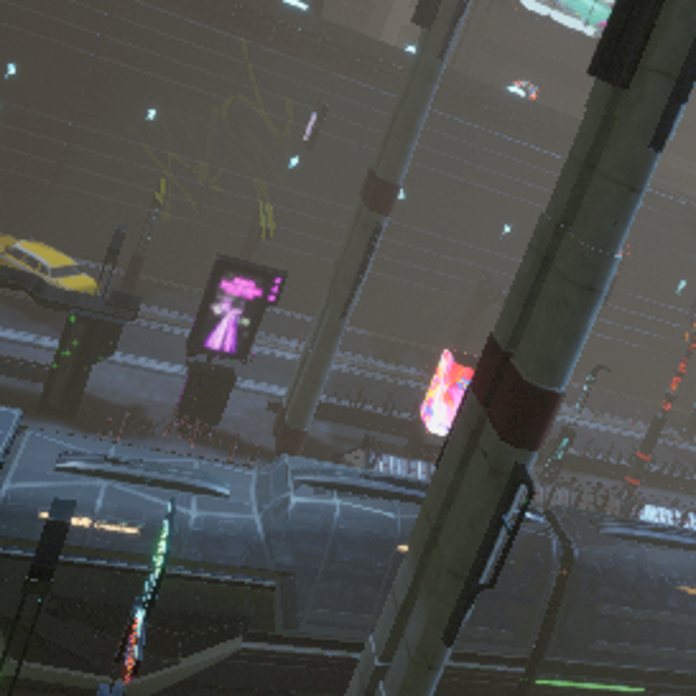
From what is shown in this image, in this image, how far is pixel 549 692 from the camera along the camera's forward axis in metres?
21.2

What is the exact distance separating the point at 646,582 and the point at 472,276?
23.9 m

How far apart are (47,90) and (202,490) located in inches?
986

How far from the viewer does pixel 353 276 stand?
27.2 m

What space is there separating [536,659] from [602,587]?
7.75 feet

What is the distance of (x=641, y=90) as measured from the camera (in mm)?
11666

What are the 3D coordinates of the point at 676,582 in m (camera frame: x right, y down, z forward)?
(8.41, 5.83, 20.88)

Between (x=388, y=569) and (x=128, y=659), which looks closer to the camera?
(x=128, y=659)

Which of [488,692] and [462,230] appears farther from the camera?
[462,230]

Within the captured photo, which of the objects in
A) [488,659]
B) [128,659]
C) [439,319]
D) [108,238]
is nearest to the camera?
[128,659]

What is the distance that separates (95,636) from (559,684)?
10.7 metres

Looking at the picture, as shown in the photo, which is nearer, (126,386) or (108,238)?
(126,386)

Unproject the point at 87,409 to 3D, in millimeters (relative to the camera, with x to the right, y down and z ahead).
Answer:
(-7975, 1599, 28944)

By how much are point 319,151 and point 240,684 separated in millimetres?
25678

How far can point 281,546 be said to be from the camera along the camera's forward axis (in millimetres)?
19974

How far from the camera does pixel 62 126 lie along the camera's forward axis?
3729 centimetres

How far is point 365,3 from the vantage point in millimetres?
50270

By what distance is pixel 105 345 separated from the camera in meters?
27.2

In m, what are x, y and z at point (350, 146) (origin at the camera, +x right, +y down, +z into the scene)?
(0.22, -9.89, 39.16)

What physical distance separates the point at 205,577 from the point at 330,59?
2691 centimetres

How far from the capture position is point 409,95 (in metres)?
25.3

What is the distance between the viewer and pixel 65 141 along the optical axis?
37783 mm

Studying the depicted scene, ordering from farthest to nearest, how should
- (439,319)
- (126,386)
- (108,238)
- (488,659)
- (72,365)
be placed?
(439,319) > (108,238) > (126,386) > (72,365) > (488,659)
